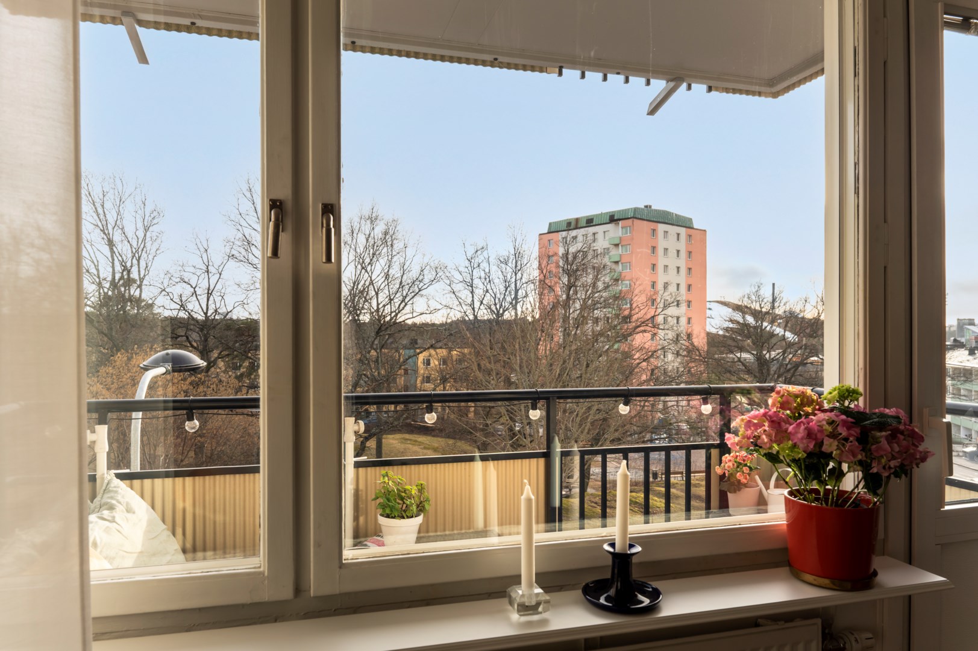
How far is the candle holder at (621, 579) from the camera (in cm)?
114.2
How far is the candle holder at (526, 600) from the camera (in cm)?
112.7
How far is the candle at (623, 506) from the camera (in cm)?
114.5
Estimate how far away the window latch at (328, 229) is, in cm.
105.0
